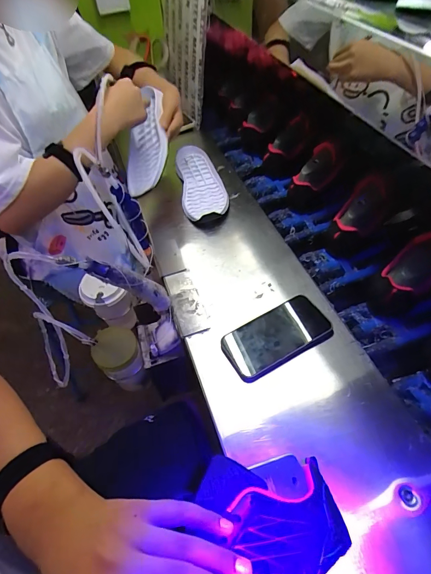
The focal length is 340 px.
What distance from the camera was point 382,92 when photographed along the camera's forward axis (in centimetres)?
87.5

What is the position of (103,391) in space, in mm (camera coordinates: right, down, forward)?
(-441, 413, 1347)

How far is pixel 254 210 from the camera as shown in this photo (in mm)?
752

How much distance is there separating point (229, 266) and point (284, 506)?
0.41 meters

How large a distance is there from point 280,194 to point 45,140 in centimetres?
52.8

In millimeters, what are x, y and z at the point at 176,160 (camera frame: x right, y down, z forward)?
(-102, -329, 893)

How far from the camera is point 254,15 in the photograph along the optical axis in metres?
1.08

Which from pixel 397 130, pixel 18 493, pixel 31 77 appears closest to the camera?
pixel 18 493

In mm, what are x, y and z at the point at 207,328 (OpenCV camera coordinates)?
(-13, 68, 551)

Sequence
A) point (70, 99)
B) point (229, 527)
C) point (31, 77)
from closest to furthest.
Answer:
1. point (229, 527)
2. point (31, 77)
3. point (70, 99)

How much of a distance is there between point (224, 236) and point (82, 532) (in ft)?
1.76

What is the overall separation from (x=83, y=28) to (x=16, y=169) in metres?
0.48

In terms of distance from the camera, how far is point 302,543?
0.29 metres

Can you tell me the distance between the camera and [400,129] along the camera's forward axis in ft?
2.93

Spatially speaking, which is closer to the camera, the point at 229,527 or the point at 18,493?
the point at 229,527

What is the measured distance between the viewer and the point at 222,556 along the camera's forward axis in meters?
0.25

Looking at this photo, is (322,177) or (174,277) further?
(322,177)

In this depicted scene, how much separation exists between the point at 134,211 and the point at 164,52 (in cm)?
96.3

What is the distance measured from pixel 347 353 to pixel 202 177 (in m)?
0.55

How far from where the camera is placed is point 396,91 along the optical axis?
2.959ft

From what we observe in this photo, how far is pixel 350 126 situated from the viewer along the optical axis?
29.13 inches

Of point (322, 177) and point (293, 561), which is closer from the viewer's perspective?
point (293, 561)

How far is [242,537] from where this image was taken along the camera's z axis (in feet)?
0.90
